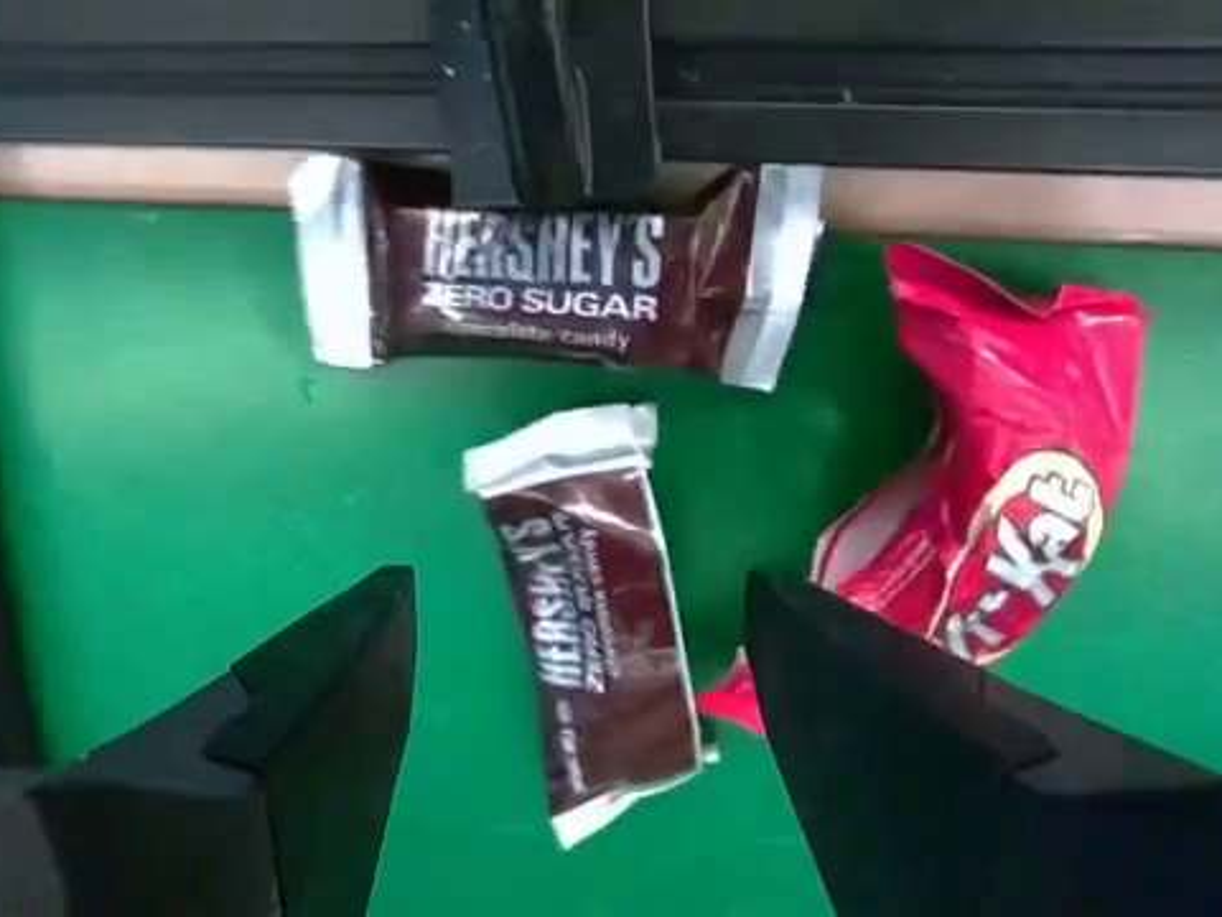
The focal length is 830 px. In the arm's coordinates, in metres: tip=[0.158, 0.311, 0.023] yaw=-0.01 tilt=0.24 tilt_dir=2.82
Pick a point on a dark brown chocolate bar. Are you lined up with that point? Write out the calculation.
Dark brown chocolate bar: at (558, 480)
Spot straight below the gripper: (610, 559)
Gap right in the image ≈ -0.008 m
Gap up in the image ≈ 0.012 m
Image right, in the arm's axes = (cos(yaw), sin(yaw)) = (cos(-0.01), sin(-0.01)) = (1.000, -0.010)
Image up, in the arm's axes = (-sin(yaw), cos(yaw)) = (0.010, 1.000)
Move = gap right × image right + gap up × image up = -0.008 × (1.000, -0.010) + 0.012 × (0.010, 1.000) = (-0.008, 0.012) m
New position = tip + move = (0.158, 0.311) + (-0.008, 0.012) = (0.150, 0.323) m
Length of the move = √((-0.008)² + 0.012²) = 0.014 m
Lined up (within 0.02 m)? 0.014 < 0.02, so yes
